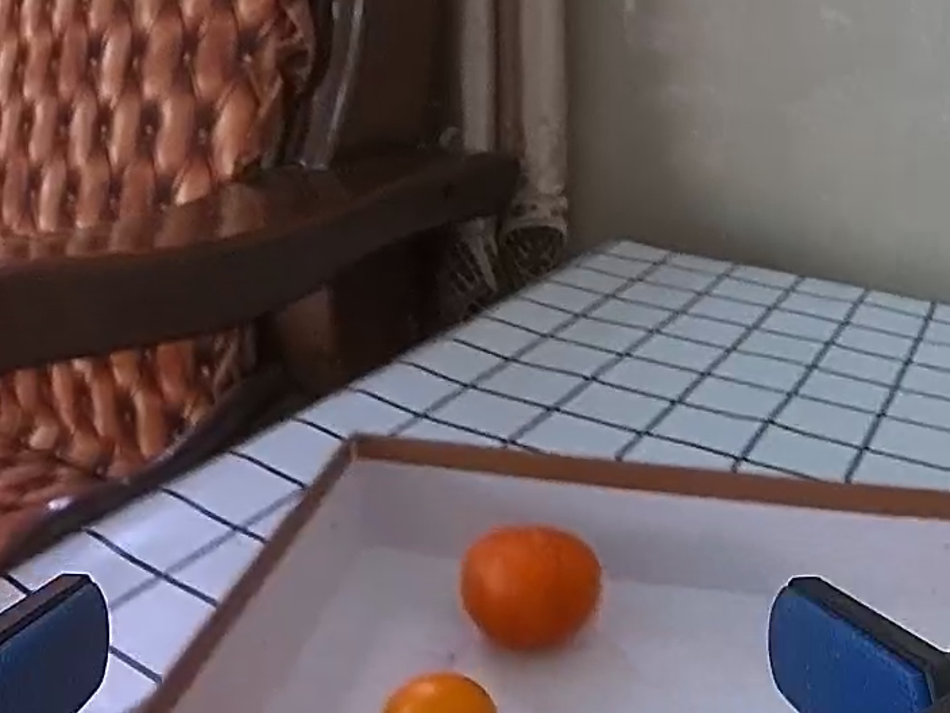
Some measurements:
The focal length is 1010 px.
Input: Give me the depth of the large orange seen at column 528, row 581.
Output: about 291 millimeters
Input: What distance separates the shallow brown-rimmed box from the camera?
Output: about 286 millimeters
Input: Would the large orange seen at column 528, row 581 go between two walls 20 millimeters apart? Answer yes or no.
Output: no
